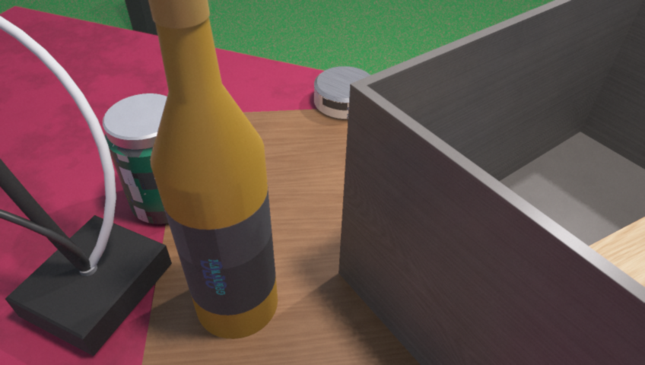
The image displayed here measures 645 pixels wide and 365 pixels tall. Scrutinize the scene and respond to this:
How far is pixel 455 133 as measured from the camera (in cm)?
45.3

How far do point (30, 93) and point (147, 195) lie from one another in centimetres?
34.8

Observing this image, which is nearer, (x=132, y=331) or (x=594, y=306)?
(x=594, y=306)

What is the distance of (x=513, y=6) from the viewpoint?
8.806 ft

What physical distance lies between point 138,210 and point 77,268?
0.309ft

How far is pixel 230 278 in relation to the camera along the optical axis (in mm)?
378

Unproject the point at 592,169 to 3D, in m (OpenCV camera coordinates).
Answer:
(0.326, -0.015, 0.601)

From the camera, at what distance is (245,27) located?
247.5 cm

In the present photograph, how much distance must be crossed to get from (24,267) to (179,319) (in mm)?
174

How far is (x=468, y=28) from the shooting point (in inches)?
98.43

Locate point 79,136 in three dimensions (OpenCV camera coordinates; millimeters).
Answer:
(-312, -59, 640)

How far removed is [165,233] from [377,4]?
2418mm

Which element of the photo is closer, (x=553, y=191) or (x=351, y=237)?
(x=351, y=237)

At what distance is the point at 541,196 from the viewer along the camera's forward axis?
0.568m

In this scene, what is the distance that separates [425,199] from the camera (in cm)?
32.2

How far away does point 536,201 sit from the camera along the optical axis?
56.3cm

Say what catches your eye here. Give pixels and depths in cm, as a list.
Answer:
- can [335, 90]: 65.7 cm

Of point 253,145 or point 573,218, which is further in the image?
point 573,218
